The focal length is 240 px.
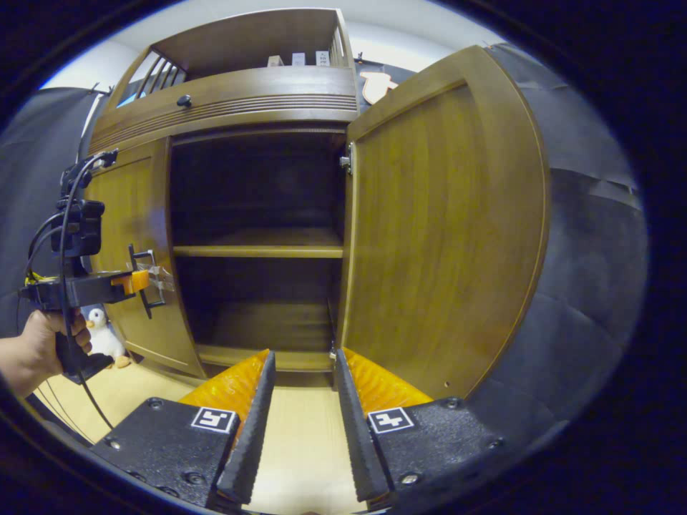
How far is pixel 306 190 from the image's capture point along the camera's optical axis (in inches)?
23.84

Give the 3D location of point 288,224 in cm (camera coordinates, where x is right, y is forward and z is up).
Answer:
(-15.1, 62.2, 10.4)

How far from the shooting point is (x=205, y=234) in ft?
1.474

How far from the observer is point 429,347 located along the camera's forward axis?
0.517 feet

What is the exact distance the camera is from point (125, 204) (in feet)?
0.851

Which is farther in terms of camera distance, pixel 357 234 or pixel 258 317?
pixel 258 317

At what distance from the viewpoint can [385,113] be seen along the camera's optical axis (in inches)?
7.32

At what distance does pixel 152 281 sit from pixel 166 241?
9.9 centimetres

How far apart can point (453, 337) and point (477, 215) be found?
0.088 metres

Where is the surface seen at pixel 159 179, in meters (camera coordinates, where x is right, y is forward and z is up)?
(-0.289, 0.261, 0.150)

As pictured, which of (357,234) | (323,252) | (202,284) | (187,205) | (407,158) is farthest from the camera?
(202,284)

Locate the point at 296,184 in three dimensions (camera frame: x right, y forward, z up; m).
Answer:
(-0.123, 0.594, 0.231)

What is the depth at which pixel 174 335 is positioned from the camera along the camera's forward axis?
34.9cm

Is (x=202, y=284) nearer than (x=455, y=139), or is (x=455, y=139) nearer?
(x=455, y=139)

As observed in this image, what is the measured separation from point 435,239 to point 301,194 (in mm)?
517

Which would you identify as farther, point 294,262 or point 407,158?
point 294,262

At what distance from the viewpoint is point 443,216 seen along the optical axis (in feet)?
0.476

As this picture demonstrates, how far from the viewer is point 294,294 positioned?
729mm

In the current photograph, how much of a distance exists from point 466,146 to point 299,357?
0.511m

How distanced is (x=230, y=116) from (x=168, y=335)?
19.11 inches

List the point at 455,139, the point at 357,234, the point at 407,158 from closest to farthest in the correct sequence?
the point at 455,139
the point at 407,158
the point at 357,234

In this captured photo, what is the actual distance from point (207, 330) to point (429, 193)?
0.608 metres

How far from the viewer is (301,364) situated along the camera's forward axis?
43.7cm
